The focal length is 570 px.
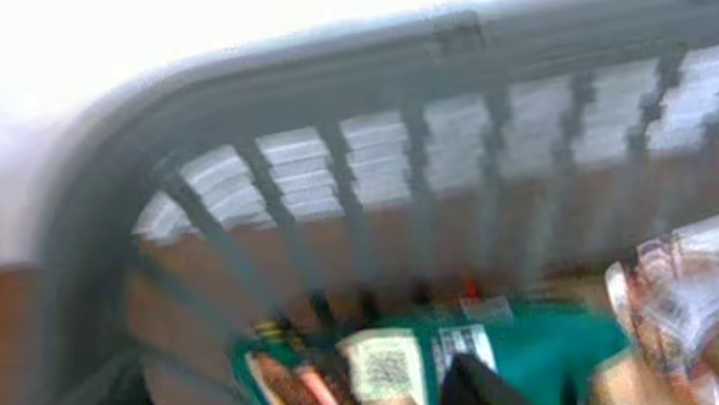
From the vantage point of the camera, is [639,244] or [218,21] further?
[639,244]

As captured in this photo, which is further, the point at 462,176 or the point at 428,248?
the point at 428,248

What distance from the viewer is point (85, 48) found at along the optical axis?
0.998 feet

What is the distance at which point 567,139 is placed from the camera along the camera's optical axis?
0.277 metres

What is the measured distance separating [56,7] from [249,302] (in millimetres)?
188

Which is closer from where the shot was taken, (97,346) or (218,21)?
(97,346)

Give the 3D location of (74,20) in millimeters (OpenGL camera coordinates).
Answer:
(-152, 97, -287)

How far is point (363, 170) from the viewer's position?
0.272 meters

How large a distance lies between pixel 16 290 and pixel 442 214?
0.407 meters

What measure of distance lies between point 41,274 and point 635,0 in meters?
0.239

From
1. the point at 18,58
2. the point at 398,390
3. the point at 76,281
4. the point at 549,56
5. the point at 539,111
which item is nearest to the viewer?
the point at 76,281

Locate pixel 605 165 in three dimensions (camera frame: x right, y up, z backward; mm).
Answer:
(124, 19, -300)

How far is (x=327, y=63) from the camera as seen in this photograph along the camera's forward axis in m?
0.219

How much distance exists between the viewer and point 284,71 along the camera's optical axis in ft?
0.718

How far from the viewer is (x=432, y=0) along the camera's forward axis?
314 millimetres

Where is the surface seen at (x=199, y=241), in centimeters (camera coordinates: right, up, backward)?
(-7.6, -1.8, -26.5)

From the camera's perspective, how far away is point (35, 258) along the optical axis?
0.617ft

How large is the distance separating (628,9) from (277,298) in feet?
0.769

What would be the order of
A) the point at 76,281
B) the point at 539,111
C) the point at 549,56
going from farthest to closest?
the point at 539,111
the point at 549,56
the point at 76,281

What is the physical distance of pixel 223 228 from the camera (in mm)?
275

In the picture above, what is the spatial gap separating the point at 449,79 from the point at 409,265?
0.154 m

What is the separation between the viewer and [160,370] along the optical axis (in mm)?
233

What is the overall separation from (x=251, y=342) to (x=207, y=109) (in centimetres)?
15.6
